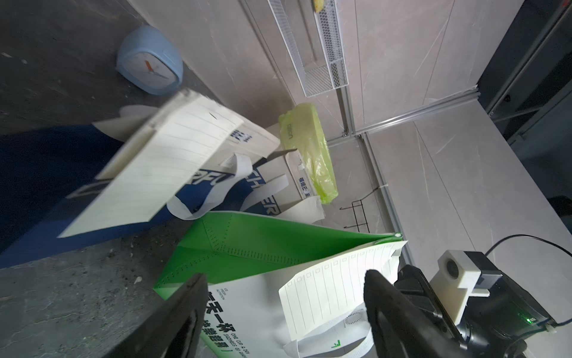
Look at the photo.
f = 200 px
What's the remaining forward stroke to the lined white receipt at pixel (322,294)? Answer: approx. 64 millimeters
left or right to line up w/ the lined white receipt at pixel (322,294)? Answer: right
